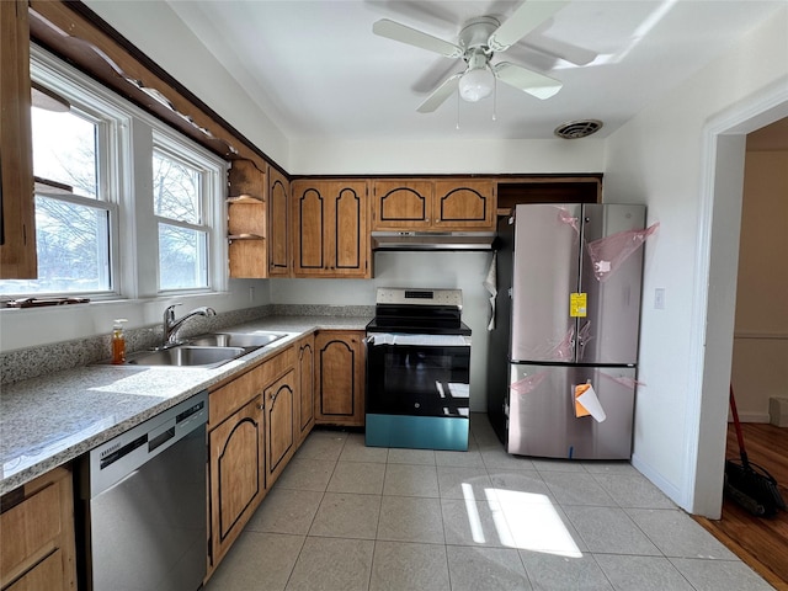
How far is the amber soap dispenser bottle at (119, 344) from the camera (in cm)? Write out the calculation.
Endpoints: (119, 319), (118, 365)
Real size: about 19.7 cm
Size in the image = sqrt((119 - 118)^2 + (365 - 319)^2) = 46 px
Focal length: about 330 px
Distance = focal length * real size / size in the image = 330 * 19.7 / 46 = 141.3 cm
